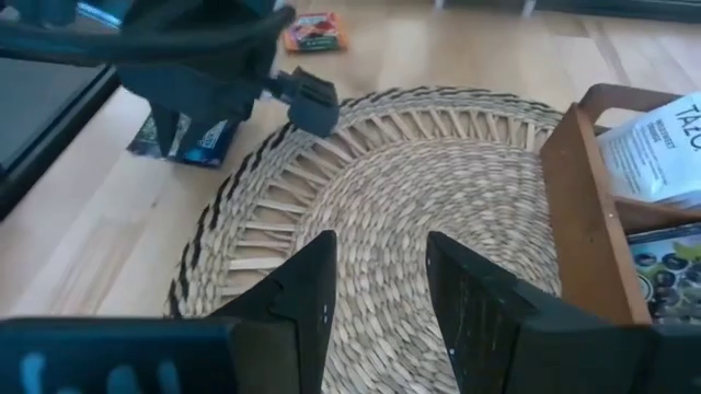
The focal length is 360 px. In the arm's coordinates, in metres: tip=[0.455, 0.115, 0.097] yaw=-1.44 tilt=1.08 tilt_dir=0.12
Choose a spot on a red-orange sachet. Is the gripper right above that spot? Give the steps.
Red-orange sachet: at (312, 32)
Going straight down, the gripper lands at: (367, 356)
Error right in the image ~ -0.050 m
Error up in the image ~ 0.320 m
Image right, in the arm's axes = (cos(yaw), sin(yaw)) = (cos(-1.44), sin(-1.44)) = (0.130, -0.991)
Image up, in the arm's axes = (-sin(yaw), cos(yaw)) = (0.991, 0.130)
Move = error right * image right + error up * image up = -0.050 * (0.130, -0.991) + 0.320 * (0.991, 0.130) = (0.311, 0.091) m
New position = tip + move = (0.455, 0.115) + (0.311, 0.091) = (0.766, 0.206) m
Distance to move = sqrt(0.311**2 + 0.091**2) = 0.324 m
Lined up (within 0.02 m)? 0.324 >= 0.02, so no
